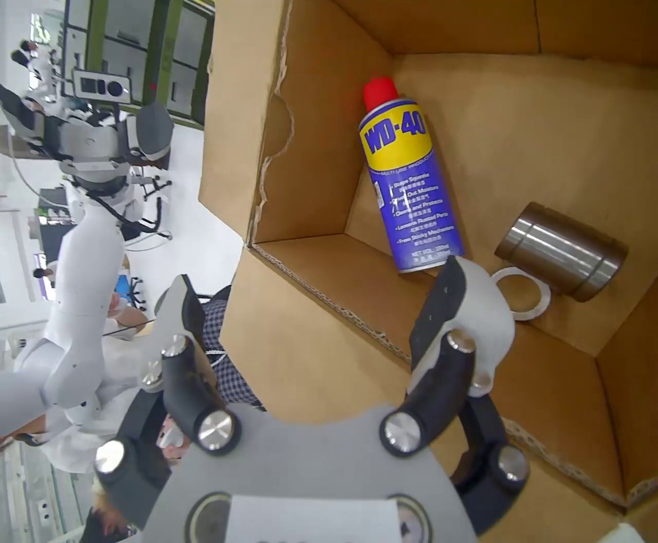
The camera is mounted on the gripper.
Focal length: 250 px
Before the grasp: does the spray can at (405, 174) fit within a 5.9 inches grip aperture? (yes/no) Yes
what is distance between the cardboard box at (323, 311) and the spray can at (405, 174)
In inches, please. Looks like 5.9 inches.
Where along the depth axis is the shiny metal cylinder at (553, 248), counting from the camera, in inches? Maybe 6.3 inches.
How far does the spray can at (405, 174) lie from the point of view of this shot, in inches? Roughly 9.0 inches from the viewpoint.
